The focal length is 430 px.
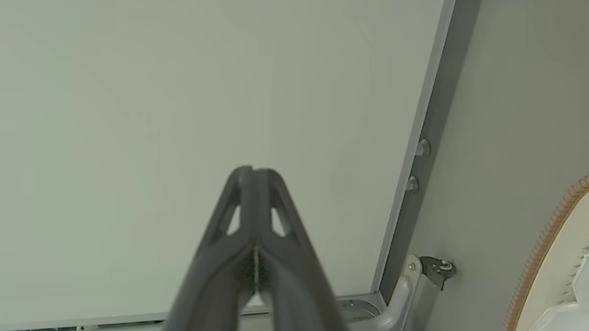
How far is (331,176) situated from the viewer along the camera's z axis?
0.86 metres

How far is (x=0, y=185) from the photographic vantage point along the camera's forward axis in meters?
0.70

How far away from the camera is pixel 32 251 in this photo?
793 millimetres

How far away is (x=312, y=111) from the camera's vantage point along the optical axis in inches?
30.26

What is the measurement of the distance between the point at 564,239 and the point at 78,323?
3.051 ft

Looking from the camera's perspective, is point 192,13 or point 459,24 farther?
point 459,24

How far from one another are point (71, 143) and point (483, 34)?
721 mm

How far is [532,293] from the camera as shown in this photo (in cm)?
49.1

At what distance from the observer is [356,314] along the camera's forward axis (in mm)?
1026

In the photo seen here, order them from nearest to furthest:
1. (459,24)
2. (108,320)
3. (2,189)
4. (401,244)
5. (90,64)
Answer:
(90,64) → (2,189) → (459,24) → (108,320) → (401,244)

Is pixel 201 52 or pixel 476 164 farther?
pixel 476 164

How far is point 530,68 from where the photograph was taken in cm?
65.6

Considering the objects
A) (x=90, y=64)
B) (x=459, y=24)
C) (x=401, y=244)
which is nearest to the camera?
(x=90, y=64)

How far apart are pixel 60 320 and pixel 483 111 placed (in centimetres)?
95.7

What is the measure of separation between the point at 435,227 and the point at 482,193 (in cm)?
17.0

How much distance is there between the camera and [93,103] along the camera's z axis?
666 mm

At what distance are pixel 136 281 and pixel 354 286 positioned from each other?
501mm

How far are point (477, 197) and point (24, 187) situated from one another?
0.80 metres

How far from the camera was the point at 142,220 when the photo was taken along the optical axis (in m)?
0.81

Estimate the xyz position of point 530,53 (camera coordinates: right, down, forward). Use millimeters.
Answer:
(340, -163, 654)

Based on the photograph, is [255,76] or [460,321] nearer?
[255,76]

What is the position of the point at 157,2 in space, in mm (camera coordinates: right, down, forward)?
(-203, -244, 610)

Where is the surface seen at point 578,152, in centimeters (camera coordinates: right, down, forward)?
(36.1, -1.8, 59.1)
